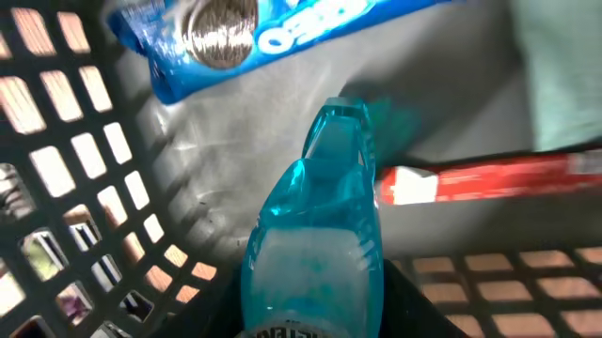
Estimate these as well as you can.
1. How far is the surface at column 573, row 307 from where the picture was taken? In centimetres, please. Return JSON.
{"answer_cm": 17.2}
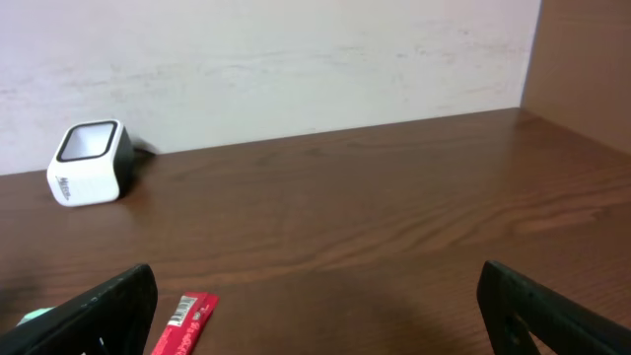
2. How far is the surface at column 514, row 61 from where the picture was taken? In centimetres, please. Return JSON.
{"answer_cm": 61.9}
